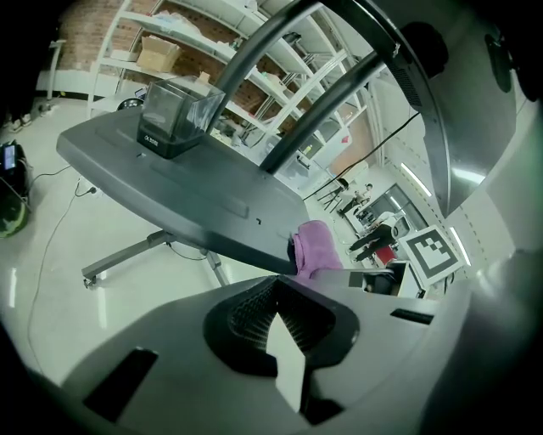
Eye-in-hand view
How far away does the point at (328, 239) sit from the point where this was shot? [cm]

19.8

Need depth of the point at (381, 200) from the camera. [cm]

420.3

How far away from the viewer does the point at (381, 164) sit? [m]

3.807

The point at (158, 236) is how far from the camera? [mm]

446

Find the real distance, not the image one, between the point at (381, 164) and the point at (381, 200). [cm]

139.9

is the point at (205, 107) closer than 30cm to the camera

yes

